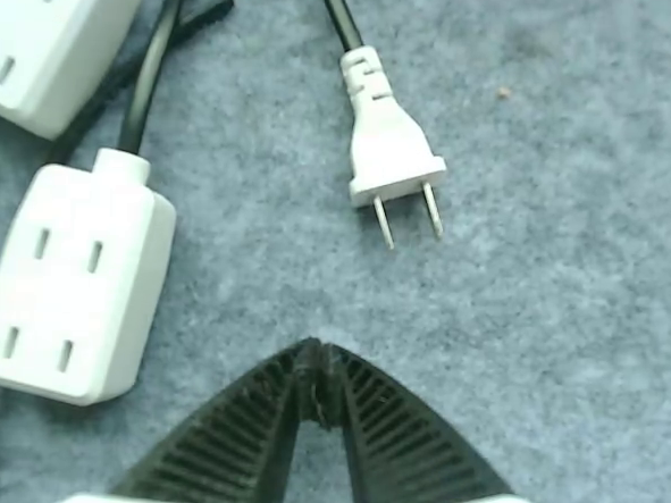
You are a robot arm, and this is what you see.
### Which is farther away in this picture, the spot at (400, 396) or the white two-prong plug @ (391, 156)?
the white two-prong plug @ (391, 156)

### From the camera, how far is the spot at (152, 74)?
13.0 cm

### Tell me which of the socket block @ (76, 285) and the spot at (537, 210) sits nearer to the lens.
the socket block @ (76, 285)

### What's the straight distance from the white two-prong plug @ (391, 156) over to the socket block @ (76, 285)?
7.6 cm

